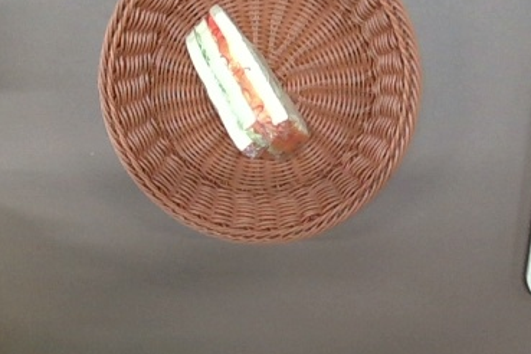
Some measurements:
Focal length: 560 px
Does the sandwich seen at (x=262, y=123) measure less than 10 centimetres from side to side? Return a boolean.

True

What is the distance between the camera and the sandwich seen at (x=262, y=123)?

Its depth is about 0.448 metres.

